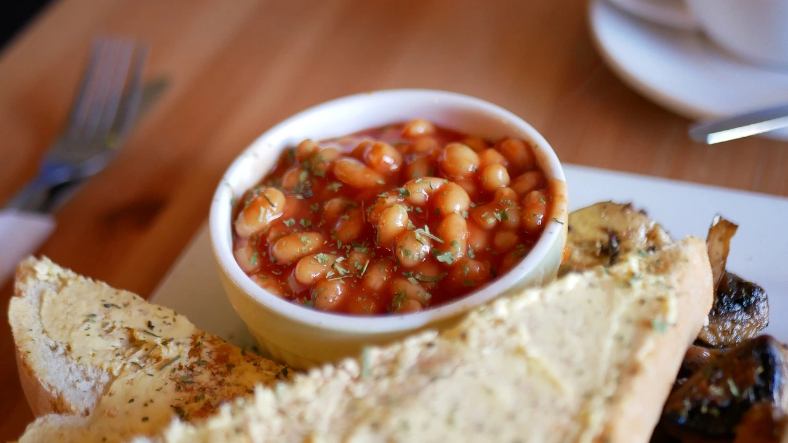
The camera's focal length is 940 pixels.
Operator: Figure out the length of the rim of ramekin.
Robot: 0.082 metres.
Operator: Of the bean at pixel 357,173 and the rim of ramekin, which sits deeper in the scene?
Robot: The bean.
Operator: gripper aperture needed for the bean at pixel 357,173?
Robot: 0.006 metres.
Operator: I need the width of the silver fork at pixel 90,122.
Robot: 0.022 metres.
